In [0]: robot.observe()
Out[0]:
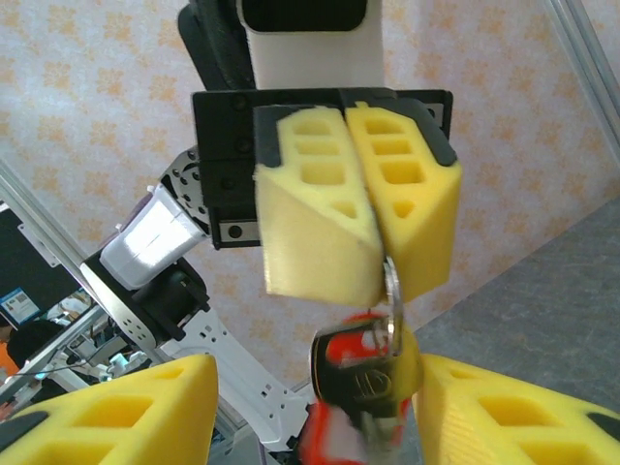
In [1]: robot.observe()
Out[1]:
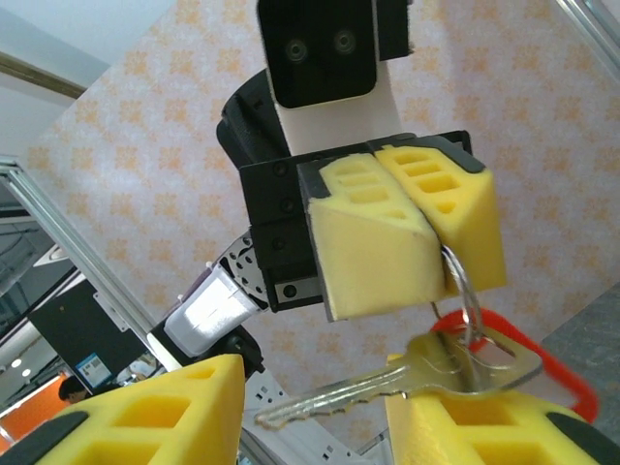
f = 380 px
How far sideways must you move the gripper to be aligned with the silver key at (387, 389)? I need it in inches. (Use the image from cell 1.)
About 0.6 inches to the right, I think.
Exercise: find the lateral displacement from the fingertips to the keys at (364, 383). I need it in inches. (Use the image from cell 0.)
Should be 0.4 inches to the right.
